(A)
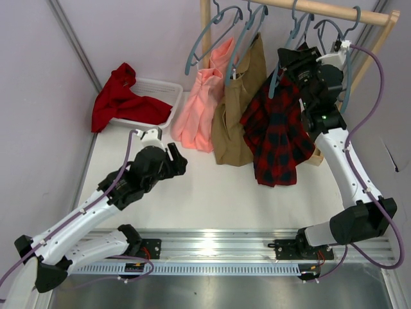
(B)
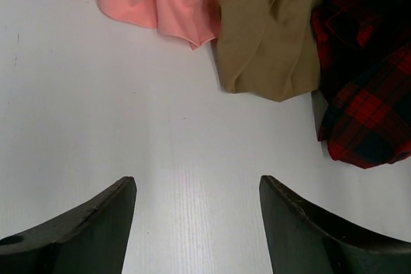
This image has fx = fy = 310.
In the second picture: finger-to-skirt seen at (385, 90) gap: 0.335 m
